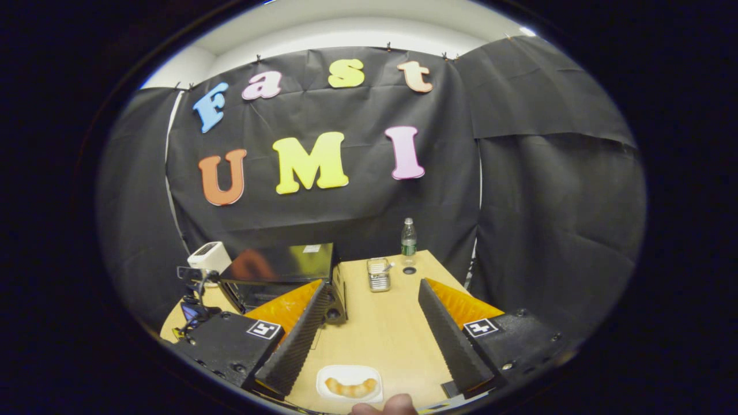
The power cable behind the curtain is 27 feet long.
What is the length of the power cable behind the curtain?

The power cable behind the curtain is 27 feet long.

What's the depth to the point at [399, 322]?

42.6 centimetres

So how far away from us is the point at [215, 173] in this picture?

70.3 centimetres

Can you tell how far the point at pixel [379, 275] is from the camera?

61.3 centimetres

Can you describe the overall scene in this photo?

A wide-angle view shows a light wooden table in front of black cloth hung as a backdrop, with colourful letters attached to it. On the table are a dark box-shaped appliance, a clear bottle, a small rack-like item and a white dish holding curved, golden-brown food. Two dark gripper jaws with orange parts reach in from the lower left and right, and fingertips show at the bottom edge.

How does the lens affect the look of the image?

It gives a strongly curved fisheye view surrounded by a dark border.

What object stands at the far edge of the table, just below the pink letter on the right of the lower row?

A clear bottle

Not the pixel distance, the real one: how far is the point at [399, 322] from the point at pixel [379, 275]?

21.8 centimetres

